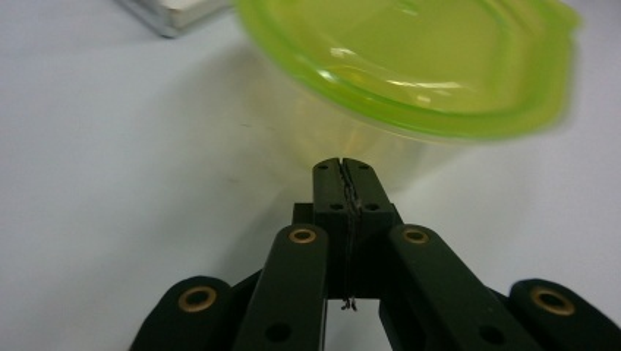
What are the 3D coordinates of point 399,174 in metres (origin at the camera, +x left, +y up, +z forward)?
(-0.036, 0.000, 0.128)

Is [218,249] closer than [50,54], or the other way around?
[218,249]

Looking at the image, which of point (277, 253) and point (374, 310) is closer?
point (277, 253)

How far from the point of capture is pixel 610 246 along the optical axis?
0.135 metres

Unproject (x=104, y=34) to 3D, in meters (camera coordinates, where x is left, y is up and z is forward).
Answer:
(0.100, 0.069, 0.153)

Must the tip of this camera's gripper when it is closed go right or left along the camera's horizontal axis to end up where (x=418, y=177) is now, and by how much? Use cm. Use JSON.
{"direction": "right", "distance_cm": 3.5}

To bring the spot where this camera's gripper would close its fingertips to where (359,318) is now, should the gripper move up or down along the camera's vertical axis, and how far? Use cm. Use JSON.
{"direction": "down", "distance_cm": 4.0}

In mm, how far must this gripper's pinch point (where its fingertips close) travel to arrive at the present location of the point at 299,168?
23

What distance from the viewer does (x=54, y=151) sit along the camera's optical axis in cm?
12.1

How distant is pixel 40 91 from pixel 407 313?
0.163 metres

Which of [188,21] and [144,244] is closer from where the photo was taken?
[144,244]

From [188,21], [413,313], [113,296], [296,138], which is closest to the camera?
[413,313]

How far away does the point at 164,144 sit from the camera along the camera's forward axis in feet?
0.424

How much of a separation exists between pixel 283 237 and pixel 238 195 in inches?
2.22

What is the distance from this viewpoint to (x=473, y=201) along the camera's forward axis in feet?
0.449

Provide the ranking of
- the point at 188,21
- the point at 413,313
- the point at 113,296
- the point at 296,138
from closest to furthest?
1. the point at 413,313
2. the point at 113,296
3. the point at 296,138
4. the point at 188,21

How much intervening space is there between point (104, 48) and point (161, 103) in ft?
0.144

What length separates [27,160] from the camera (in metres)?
0.117

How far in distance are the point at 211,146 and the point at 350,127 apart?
2.32 inches

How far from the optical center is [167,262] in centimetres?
10.7

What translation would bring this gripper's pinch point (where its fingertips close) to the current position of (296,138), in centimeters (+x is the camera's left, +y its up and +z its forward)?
(1.6, 2.2, 1.7)

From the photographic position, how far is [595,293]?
0.407ft

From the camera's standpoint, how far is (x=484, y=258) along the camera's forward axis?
12.5 centimetres

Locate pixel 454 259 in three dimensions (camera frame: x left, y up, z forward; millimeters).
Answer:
(-29, -17, 64)

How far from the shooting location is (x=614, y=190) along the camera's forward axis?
15.1cm

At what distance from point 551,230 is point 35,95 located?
8.88 inches

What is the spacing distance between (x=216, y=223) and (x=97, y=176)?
0.049 m
